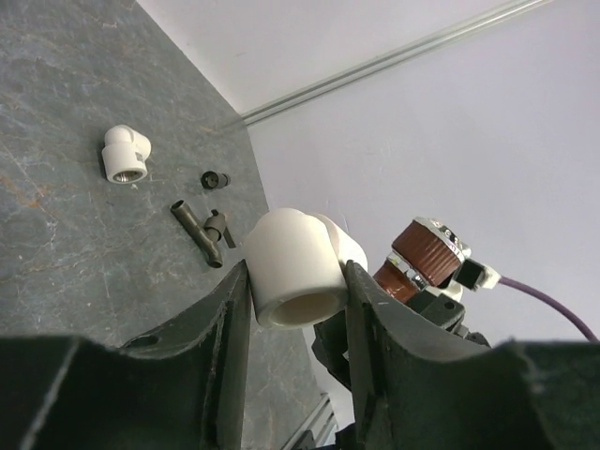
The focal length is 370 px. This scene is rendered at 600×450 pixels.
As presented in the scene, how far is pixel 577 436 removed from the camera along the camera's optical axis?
0.096 feet

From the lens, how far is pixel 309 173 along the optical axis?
0.935 m

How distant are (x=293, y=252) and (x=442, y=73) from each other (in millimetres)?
924

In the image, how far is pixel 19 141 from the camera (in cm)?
28.1

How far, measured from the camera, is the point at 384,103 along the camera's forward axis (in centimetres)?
92.1

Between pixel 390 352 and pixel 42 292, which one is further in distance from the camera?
pixel 42 292

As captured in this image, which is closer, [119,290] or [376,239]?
[119,290]

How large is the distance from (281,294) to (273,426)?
1.616 feet

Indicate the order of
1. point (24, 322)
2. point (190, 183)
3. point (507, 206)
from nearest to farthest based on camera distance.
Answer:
point (24, 322), point (190, 183), point (507, 206)

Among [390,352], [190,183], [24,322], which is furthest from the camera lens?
[190,183]

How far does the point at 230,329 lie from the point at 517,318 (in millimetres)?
833

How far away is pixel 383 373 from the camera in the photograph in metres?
0.073

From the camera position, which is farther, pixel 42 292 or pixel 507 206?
pixel 507 206

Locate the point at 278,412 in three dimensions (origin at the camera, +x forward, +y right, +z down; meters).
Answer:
(0.561, -0.041, 0.287)

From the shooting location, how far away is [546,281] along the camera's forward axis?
760mm

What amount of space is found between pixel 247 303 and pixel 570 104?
0.967m

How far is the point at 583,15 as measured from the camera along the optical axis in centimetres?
83.3

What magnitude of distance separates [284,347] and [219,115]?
0.492 meters

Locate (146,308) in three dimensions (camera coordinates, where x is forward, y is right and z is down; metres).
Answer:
(0.357, -0.155, 0.081)

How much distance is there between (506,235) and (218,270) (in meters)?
0.623

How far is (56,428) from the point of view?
33mm

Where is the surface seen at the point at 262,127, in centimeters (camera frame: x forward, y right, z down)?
(99.2, -11.5, -26.5)

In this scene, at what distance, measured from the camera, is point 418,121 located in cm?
89.1
